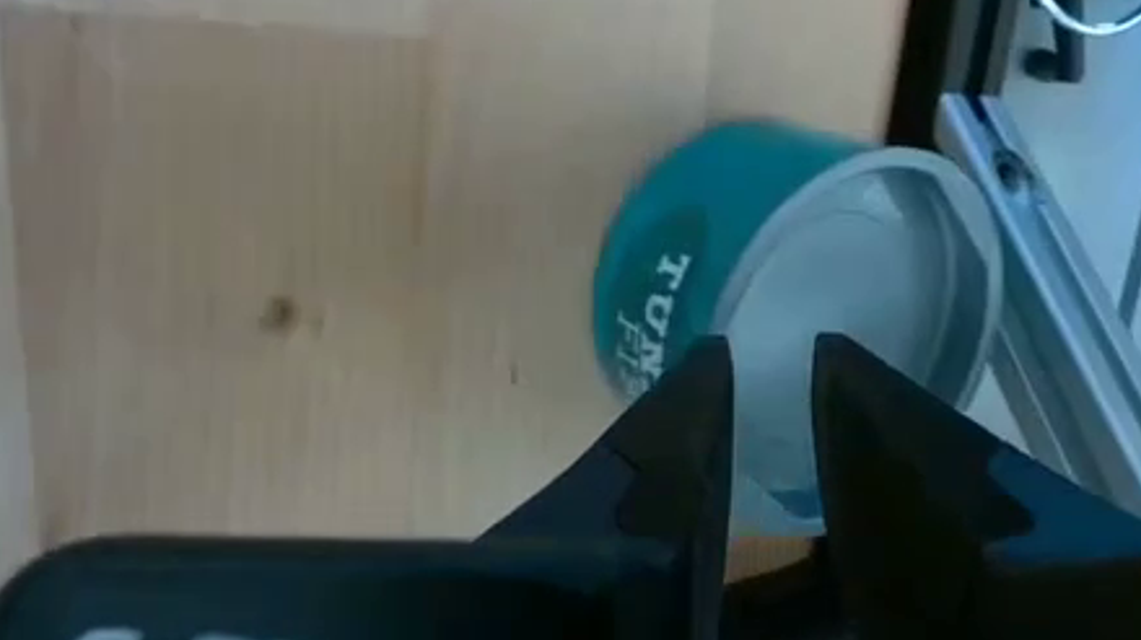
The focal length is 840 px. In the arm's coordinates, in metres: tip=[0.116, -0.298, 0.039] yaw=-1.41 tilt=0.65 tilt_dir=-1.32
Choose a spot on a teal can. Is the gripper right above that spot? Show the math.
Teal can: pixel (794, 325)
Going straight down, the gripper lands at: (646, 308)
Gap right in the image ≈ 0.023 m
Gap up in the image ≈ -0.006 m
Image right, in the arm's axes = (cos(yaw), sin(yaw)) = (cos(-1.41), sin(-1.41)) = (0.160, -0.987)
Image up, in the arm's axes = (-sin(yaw), cos(yaw)) = (0.987, 0.160)
Move = gap right × image right + gap up × image up = 0.023 × (0.160, -0.987) + (-0.006) × (0.987, 0.160) = (-0.002, -0.024) m
Target = tip + move = (0.116, -0.298) + (-0.002, -0.024) = (0.114, -0.322) m
Distance to move = √((-0.002)² + (-0.024)²) = 0.024 m
Lined up (within 0.02 m)? 0.024 ≥ 0.02, so no
